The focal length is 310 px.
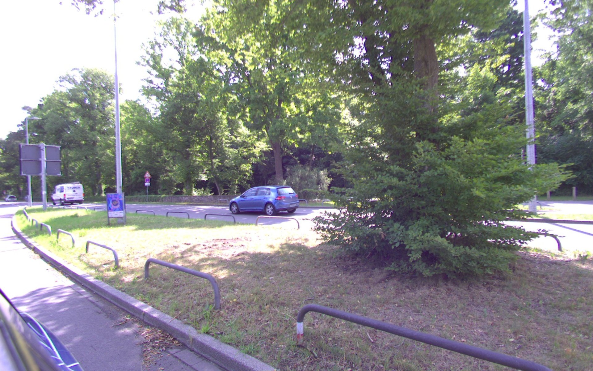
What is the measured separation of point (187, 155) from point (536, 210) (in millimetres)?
37589

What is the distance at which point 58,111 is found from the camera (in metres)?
52.8

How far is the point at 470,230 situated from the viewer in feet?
12.6

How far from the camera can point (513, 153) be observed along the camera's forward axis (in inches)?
163

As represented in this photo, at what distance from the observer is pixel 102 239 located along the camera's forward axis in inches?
329

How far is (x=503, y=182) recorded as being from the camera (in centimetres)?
379

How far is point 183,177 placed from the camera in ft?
122

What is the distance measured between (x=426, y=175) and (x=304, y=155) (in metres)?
41.1

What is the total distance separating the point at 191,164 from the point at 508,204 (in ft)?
107

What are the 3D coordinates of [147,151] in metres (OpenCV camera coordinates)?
(-18.63, -4.20, 39.72)

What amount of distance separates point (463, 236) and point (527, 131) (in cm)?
169

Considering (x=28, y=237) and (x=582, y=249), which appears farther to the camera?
(x=28, y=237)

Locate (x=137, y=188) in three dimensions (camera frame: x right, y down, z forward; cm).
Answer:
(-2326, 59, 4650)

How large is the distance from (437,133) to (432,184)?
939mm

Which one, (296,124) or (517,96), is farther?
(296,124)

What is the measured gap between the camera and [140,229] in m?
10.0

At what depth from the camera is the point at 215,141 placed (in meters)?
30.7

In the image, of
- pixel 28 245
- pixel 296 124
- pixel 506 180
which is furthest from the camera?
pixel 296 124

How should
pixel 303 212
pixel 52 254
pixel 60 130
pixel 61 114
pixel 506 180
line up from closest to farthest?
pixel 506 180
pixel 52 254
pixel 303 212
pixel 60 130
pixel 61 114

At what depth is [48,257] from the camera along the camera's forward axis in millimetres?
6780

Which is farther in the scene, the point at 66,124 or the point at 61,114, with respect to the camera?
the point at 61,114

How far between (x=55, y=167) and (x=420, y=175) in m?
27.8

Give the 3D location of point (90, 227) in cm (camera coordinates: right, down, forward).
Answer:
(-732, 153, 1122)
